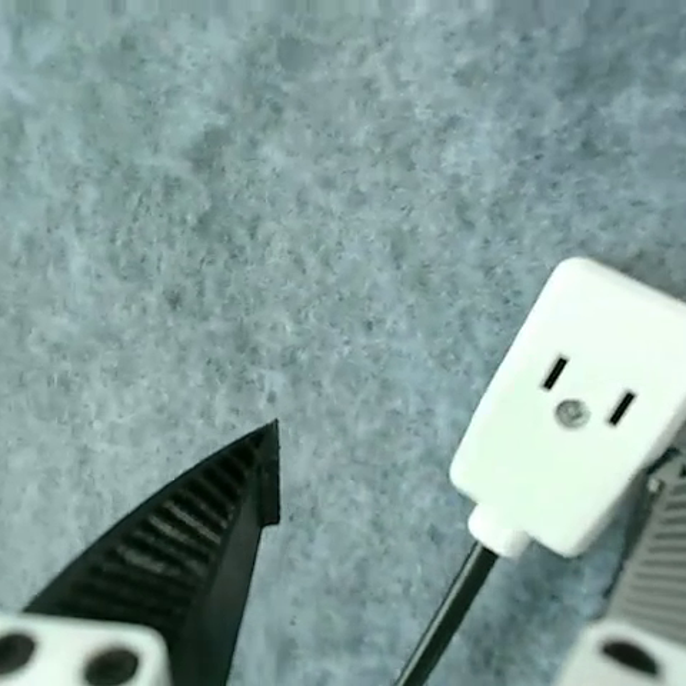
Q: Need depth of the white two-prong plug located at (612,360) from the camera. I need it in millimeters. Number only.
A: 109
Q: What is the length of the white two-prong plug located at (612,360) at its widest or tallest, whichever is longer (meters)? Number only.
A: 0.055
